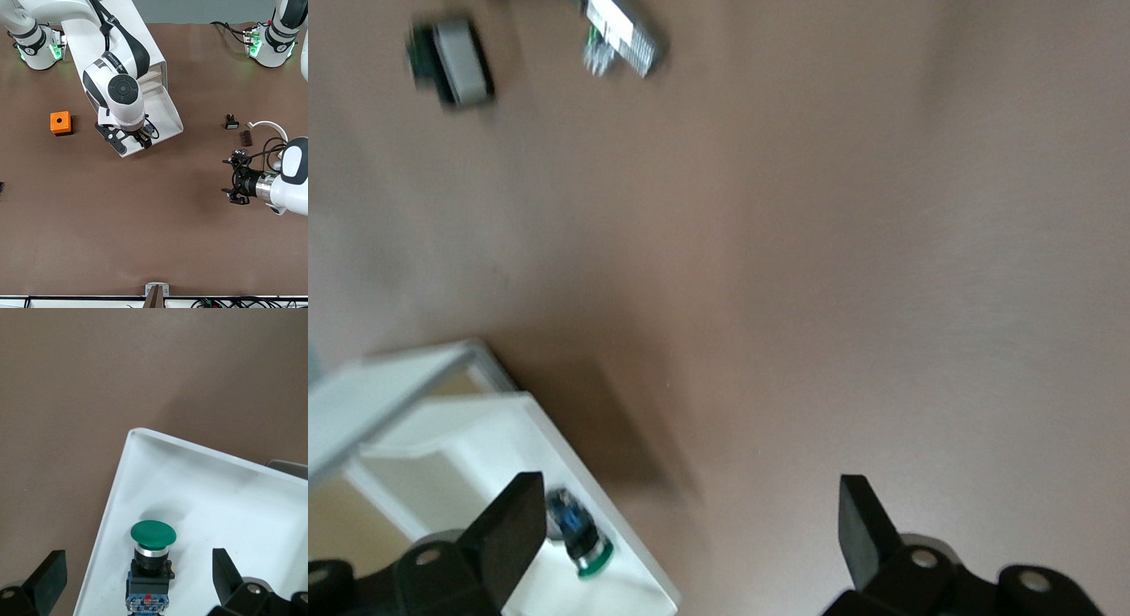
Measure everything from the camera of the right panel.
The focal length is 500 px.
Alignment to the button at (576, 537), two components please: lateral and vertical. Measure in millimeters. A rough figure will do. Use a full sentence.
You point straight at the button at (576, 537) after moving 117 mm left and 153 mm down.
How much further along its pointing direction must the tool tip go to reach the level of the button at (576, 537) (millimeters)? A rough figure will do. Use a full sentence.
For the fingertips to be even with the button at (576, 537), the arm must advance 249 mm.
